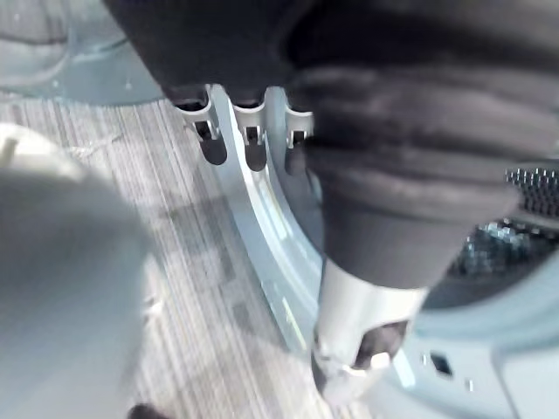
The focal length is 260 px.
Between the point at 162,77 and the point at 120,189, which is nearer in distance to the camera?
the point at 162,77

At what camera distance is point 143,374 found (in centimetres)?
48.1

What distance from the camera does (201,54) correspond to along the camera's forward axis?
0.062 meters

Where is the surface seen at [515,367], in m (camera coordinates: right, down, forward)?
(0.164, 0.107, 0.186)

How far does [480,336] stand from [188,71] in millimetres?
255

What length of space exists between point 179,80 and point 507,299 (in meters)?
0.238

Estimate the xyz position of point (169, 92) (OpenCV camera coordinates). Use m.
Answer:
(-0.042, -0.045, 0.096)

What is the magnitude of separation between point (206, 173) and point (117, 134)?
0.636ft

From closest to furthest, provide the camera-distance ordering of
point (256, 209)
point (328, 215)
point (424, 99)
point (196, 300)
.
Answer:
point (424, 99) < point (328, 215) < point (256, 209) < point (196, 300)

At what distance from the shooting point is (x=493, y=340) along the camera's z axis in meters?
0.194

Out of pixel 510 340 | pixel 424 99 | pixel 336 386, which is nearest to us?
pixel 424 99

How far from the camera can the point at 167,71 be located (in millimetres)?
71

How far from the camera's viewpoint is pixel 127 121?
571 mm

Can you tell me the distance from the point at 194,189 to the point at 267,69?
55.6 centimetres

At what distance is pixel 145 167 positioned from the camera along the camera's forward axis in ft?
1.839

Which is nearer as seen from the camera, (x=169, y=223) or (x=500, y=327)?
(x=500, y=327)

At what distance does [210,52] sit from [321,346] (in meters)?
0.093

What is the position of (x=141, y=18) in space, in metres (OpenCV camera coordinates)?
(-0.030, -0.041, 0.054)

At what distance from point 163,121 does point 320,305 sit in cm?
63.1

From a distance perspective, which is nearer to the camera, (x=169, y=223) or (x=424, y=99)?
(x=424, y=99)

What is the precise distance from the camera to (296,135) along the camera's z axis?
0.503ft

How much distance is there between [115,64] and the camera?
258 mm

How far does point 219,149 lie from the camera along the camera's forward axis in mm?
175
